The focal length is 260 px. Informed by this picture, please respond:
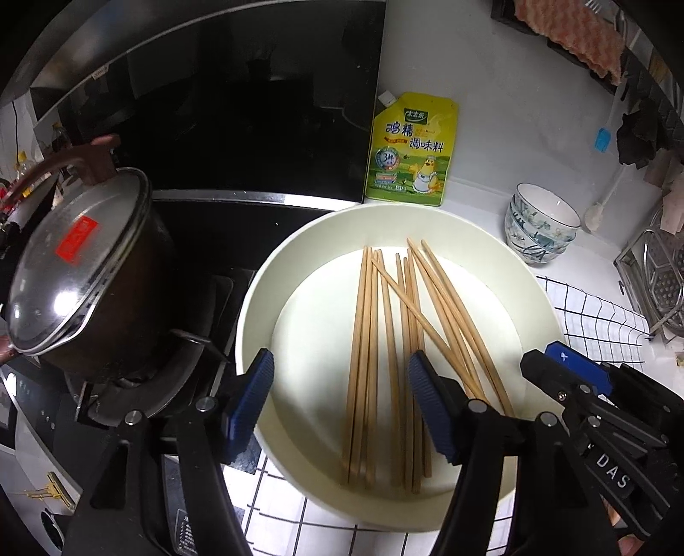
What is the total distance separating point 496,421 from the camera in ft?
0.210

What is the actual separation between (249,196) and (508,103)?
0.429 m

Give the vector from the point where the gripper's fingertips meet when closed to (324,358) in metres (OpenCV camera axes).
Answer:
(-0.015, 0.028, 0.094)

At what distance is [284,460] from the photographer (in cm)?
13.4

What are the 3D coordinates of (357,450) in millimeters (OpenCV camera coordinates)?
(12, 129, 179)

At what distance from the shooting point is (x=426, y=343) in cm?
23.8

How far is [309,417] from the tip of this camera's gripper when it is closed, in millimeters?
99

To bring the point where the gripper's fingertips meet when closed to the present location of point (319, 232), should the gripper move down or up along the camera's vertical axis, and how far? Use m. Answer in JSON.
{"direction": "up", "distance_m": 0.087}

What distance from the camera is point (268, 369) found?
0.106 m

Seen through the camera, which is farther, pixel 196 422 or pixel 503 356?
pixel 503 356

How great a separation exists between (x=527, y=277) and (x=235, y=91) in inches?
16.13

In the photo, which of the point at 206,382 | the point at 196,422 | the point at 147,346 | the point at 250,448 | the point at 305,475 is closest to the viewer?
the point at 196,422

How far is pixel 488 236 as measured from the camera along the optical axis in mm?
251

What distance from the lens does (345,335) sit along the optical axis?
0.782ft

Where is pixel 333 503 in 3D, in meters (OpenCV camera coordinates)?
(-0.005, 0.131, 0.120)

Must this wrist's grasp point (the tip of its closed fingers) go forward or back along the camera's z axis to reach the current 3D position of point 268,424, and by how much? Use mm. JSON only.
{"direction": "forward", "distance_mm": 30}

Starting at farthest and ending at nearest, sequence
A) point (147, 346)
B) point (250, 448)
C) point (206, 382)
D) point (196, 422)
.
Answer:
point (206, 382) → point (250, 448) → point (147, 346) → point (196, 422)

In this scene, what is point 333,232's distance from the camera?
25.9 cm

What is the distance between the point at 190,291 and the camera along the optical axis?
22.4 cm

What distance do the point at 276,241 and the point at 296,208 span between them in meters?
0.072

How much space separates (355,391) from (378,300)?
96 mm

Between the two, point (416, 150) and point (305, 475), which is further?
point (416, 150)

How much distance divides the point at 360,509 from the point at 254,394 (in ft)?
0.394

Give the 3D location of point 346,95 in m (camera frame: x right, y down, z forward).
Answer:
(0.005, -0.221, 0.243)

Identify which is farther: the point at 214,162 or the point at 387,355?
the point at 214,162

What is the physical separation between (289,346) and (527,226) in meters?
0.342

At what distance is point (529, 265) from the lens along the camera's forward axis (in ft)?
1.127
